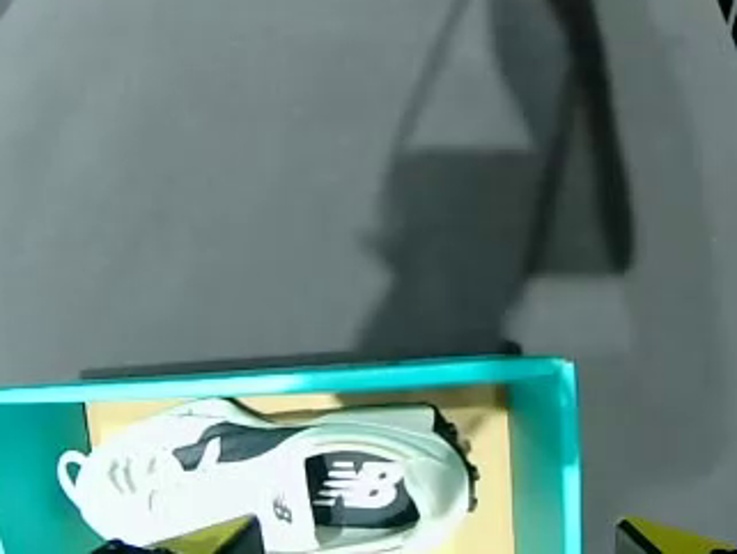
Query: depth check: the surface at (x=460, y=95) vs the white shoe at pixel (x=260, y=476), which is farther
Return JSON.
Result: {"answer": "surface at (x=460, y=95)"}
Query: What's the camera depth reading for the surface at (x=476, y=90) (cm)? Return JSON.
Result: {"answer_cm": 37.8}
Query: Depth of the surface at (x=99, y=256) from the viewer (cm)? Return JSON.
Result: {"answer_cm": 39.1}
